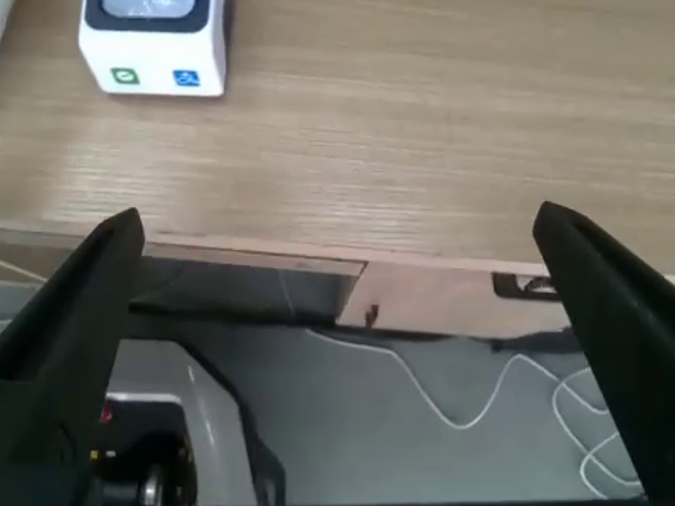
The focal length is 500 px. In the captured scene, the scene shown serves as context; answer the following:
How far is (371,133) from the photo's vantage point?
375mm

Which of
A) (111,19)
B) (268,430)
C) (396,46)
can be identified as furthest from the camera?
(268,430)

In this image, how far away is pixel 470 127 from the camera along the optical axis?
38.4cm

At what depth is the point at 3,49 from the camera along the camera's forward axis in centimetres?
36.6

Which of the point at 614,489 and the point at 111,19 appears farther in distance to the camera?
the point at 614,489

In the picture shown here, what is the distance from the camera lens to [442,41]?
39.9 centimetres

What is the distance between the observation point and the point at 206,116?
366 mm

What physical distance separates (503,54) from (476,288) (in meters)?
0.232

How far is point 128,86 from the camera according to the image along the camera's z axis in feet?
1.169

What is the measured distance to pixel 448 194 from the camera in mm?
369

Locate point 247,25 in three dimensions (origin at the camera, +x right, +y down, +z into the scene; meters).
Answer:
(-0.071, -0.180, 0.388)

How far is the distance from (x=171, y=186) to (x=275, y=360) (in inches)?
29.43

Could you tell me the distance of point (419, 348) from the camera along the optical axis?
1081mm

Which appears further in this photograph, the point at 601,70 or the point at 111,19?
the point at 601,70

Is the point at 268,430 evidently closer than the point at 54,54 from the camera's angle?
No

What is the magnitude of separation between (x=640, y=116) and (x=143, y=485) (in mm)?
848

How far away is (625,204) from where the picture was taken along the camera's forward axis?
38.1cm

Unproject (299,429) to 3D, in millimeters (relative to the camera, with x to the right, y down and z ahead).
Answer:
(-79, 356, 1014)

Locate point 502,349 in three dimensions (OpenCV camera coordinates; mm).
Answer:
(345, 204, 1092)

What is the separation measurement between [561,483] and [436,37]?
3.178 ft

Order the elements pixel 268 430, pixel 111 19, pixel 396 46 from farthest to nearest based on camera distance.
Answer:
1. pixel 268 430
2. pixel 396 46
3. pixel 111 19

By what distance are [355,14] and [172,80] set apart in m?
0.155

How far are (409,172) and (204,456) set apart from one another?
64.7 cm
